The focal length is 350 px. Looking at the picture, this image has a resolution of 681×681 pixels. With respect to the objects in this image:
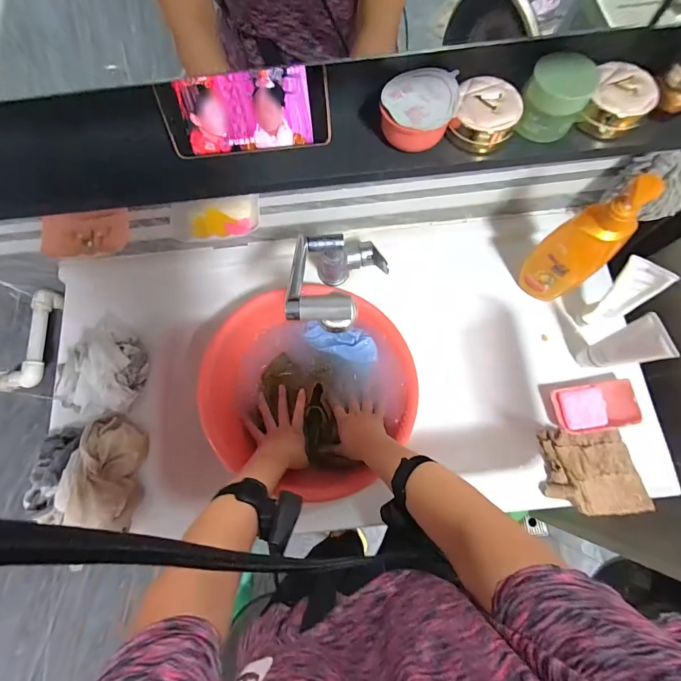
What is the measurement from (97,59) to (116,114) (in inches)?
42.63

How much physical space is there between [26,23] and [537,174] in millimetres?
1312

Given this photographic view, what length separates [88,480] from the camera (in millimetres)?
520

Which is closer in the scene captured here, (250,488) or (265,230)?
(250,488)

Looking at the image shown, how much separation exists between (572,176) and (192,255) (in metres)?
0.693

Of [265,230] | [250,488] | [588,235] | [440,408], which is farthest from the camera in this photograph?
[440,408]

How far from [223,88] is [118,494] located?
573mm

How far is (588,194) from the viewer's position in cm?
59.0

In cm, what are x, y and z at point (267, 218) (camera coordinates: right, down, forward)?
(-12.9, -21.7, 61.9)

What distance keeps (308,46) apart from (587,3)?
54.7cm

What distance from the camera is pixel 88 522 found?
1.686 feet

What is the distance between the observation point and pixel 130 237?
521 mm

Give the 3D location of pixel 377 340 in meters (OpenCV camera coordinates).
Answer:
(0.071, 0.000, 0.669)

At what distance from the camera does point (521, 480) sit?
0.578 m

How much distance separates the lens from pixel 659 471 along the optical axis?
0.556 m

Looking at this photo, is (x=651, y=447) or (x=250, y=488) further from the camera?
(x=651, y=447)

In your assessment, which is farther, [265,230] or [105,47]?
[105,47]

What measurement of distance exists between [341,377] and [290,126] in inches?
16.25

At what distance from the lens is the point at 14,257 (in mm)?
762

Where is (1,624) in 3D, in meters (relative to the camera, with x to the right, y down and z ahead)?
(-0.631, 0.529, 0.651)

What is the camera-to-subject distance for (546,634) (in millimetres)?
227

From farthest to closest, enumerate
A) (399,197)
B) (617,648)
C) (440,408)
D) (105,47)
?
(105,47)
(440,408)
(399,197)
(617,648)

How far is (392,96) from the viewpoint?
1.169ft
